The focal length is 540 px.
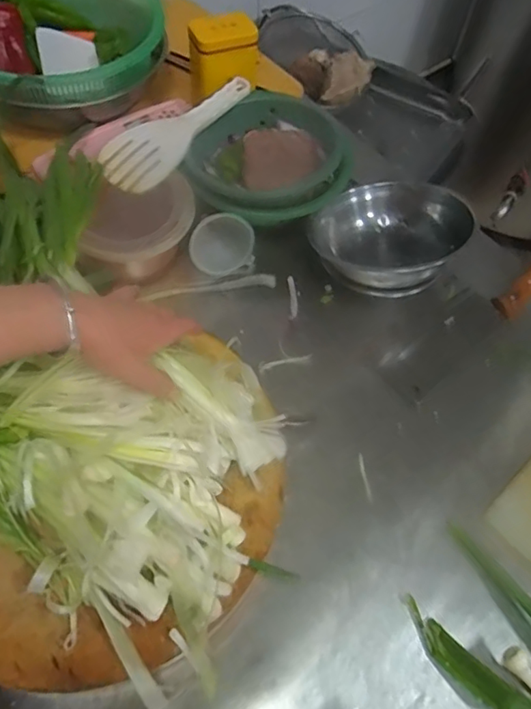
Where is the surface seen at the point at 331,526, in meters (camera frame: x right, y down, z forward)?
(0.068, 0.178, 0.563)

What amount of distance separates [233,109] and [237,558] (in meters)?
0.606

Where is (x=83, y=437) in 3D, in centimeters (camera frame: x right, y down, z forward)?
(-14.6, 6.7, 43.8)

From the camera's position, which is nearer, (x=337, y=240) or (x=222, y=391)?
(x=222, y=391)

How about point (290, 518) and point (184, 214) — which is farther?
point (184, 214)

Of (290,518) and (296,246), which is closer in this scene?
(290,518)

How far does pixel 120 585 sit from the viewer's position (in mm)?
431

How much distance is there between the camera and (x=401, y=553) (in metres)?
0.554

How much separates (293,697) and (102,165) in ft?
2.044

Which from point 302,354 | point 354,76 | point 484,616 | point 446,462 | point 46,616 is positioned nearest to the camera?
point 46,616

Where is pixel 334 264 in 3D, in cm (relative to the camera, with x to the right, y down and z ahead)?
(8.4, -10.9, 66.3)

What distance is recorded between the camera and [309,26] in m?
1.197

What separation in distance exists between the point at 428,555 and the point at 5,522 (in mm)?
405

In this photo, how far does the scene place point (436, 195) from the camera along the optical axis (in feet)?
2.218

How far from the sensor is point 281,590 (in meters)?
0.530

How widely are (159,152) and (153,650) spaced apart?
1.860ft

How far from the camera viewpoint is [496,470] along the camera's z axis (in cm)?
60.5

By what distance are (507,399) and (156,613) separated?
1.531ft

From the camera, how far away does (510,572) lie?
0.542m

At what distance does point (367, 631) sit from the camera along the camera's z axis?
51.6 cm

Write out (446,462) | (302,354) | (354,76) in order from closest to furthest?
1. (446,462)
2. (302,354)
3. (354,76)

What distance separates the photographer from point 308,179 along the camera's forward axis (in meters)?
0.695

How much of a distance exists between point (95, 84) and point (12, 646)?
692 mm
